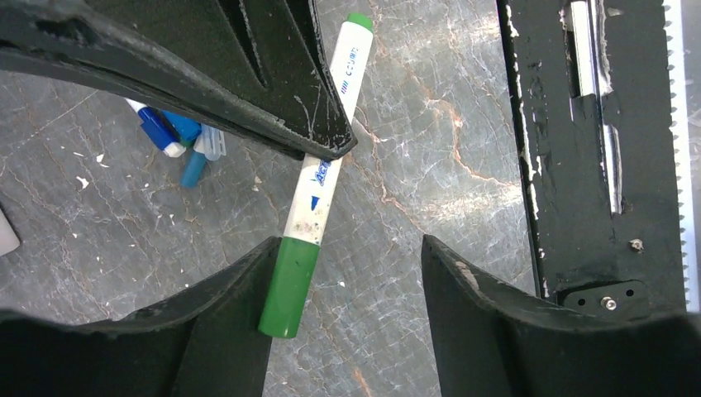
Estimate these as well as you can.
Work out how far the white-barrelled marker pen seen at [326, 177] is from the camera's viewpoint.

Depth: 12.1 cm.

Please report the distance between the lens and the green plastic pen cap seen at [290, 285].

It's roughly 11.1 cm from the lens.

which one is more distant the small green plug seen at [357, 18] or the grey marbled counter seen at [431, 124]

Looks like the grey marbled counter.

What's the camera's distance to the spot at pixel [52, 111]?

Somewhere near 28.0 cm.

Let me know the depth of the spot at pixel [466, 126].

I'd estimate 28.2 cm.

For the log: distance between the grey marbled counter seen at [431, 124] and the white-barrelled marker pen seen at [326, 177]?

Approximately 18.2 cm.

